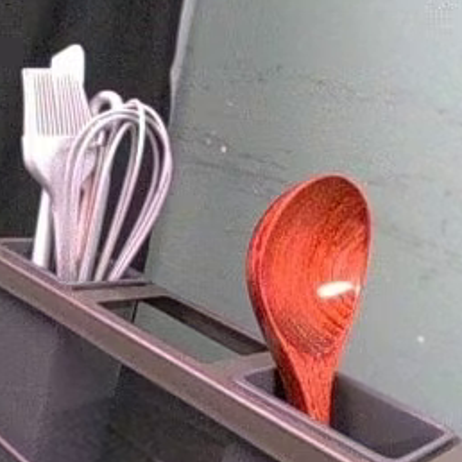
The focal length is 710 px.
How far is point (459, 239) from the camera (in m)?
0.753
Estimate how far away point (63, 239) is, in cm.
33.0
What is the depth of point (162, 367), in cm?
25.6
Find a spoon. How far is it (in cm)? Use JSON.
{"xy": [307, 256], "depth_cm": 26.0}
